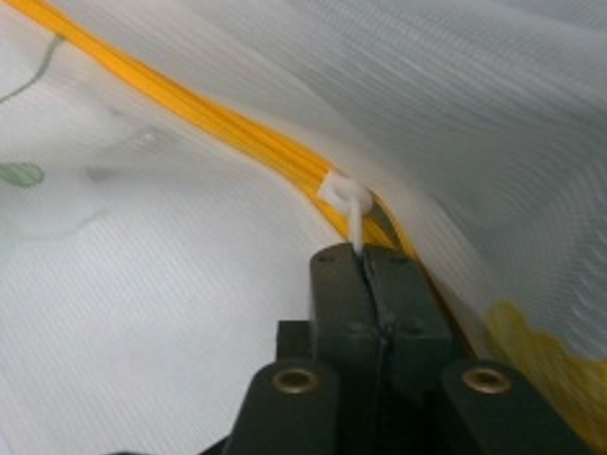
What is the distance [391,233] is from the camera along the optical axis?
106 mm

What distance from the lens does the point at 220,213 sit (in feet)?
0.40

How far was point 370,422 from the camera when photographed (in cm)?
7.4

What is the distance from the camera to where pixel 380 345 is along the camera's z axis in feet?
0.24

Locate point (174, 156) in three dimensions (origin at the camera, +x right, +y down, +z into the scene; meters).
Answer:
(-0.028, -0.015, 0.124)

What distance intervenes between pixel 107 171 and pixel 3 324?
49mm

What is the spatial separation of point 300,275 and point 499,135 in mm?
45

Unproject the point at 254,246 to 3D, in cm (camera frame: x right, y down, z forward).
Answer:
(-1.0, 0.4, 11.7)

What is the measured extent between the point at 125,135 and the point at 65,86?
1.6 centimetres

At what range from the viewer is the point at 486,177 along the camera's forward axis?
9.4 cm

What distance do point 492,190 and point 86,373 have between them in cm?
9.7

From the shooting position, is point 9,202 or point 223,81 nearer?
point 223,81

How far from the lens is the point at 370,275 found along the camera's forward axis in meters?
0.09

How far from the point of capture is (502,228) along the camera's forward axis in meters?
0.10

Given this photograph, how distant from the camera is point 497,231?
0.10 m

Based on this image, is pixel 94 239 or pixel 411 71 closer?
pixel 411 71

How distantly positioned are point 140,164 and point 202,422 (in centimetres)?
5.8

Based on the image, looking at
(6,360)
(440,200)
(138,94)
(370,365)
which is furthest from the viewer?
(6,360)

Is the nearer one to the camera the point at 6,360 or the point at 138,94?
the point at 138,94

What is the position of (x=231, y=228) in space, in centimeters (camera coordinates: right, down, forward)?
(-1.5, 0.0, 11.9)

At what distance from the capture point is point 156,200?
0.13 m

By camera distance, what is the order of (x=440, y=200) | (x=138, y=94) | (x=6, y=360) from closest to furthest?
(x=440, y=200) → (x=138, y=94) → (x=6, y=360)
